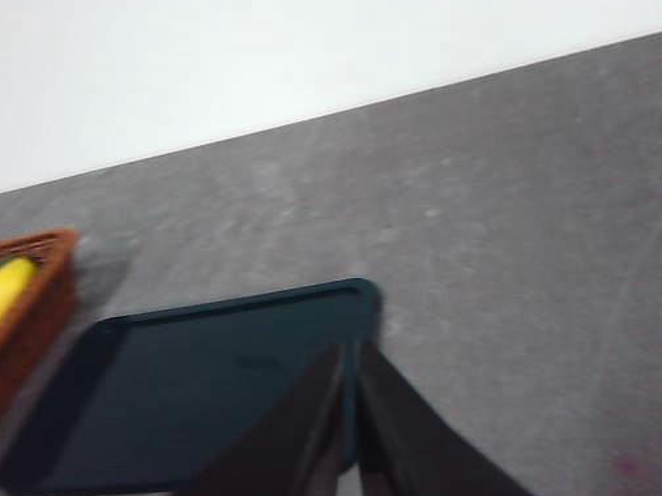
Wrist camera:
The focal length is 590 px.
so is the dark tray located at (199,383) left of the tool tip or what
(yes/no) Yes.
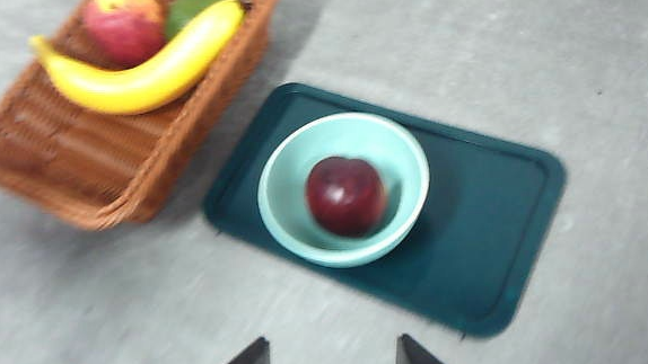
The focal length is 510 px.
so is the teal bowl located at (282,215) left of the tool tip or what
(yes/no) Yes.
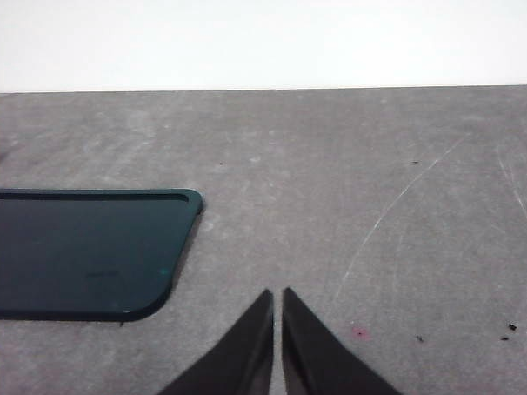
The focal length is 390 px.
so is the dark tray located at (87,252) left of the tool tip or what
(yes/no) Yes.
